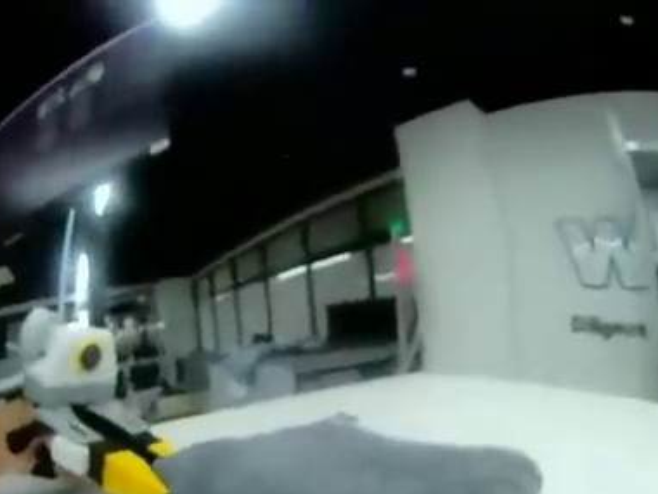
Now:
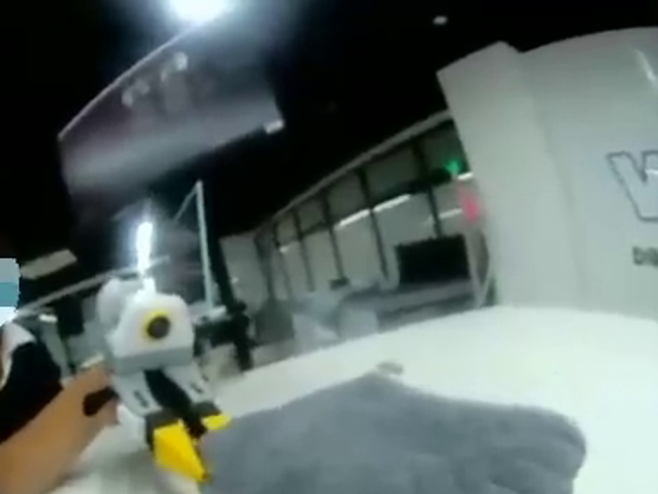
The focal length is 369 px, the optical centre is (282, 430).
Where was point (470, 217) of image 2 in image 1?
[403, 280]
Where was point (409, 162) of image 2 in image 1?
[352, 220]
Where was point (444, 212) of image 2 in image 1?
[379, 273]
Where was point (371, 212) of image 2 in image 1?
[309, 268]
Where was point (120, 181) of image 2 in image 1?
[15, 203]
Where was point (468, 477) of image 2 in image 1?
moved
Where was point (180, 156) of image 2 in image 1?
[69, 180]
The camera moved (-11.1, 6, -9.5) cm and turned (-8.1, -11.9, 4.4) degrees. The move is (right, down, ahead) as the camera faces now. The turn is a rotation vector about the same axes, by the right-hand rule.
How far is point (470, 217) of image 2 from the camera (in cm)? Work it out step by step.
Same point in image 1: (403, 280)
Lens distortion: too large to triangulate
Depth by eye: about 214.2 cm
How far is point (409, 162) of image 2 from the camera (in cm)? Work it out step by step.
Same point in image 1: (352, 220)
Lens distortion: too large to triangulate
Depth by eye: about 293.7 cm
